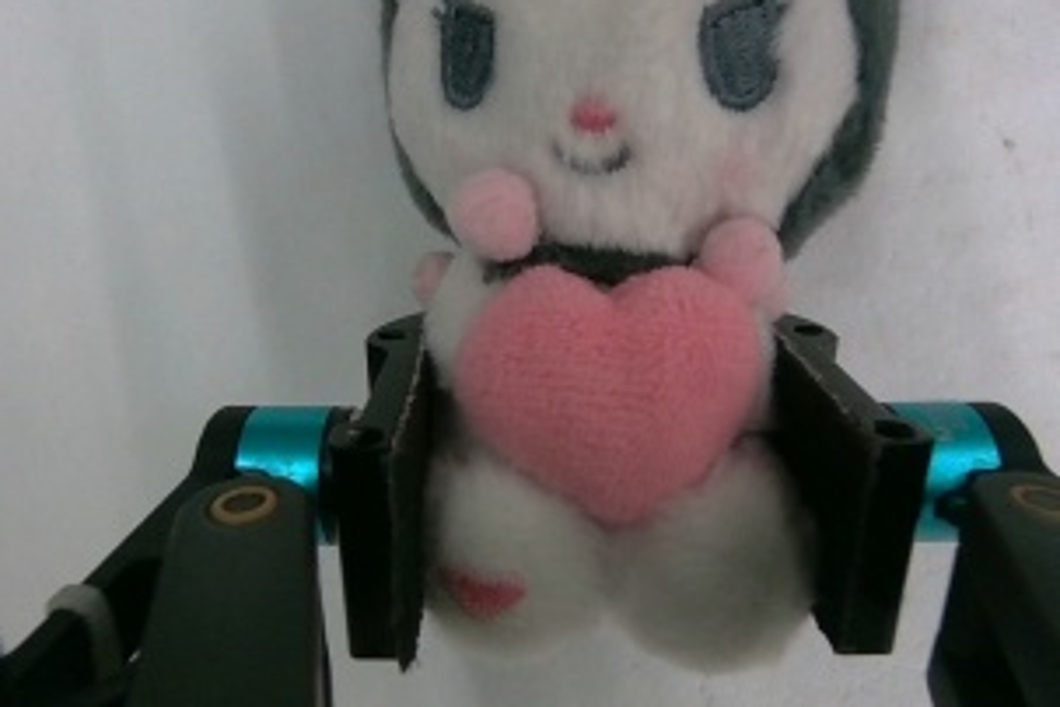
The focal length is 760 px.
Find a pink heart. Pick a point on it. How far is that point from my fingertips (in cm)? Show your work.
Where the fingertips would meet: at (573, 386), depth ≈ 11.2 cm
Pink heart: at (606, 397), depth ≈ 7.0 cm
Forward = object depth - fingertip depth = 7.0 - 11.2 = -4.2 cm
Right of the fingertips ≈ 0.0 cm
Down from the fingertips ≈ -0.1 cm
Straight-line distance = sqrt(forward^2 + right^2 + down^2) = sqrt((-4.2)^2 + 0.0^2 + (-0.1)^2) = 4.2 cm
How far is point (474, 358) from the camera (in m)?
0.07
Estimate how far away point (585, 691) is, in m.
0.12
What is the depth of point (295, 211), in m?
0.13
